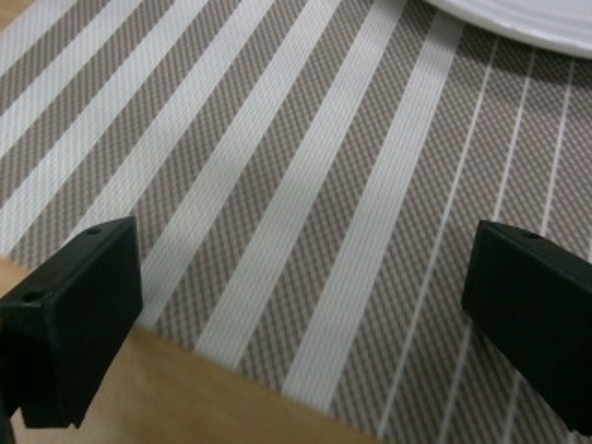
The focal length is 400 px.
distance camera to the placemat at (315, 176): 12 cm
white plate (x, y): (557, 24)
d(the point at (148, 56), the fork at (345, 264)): no fork in view
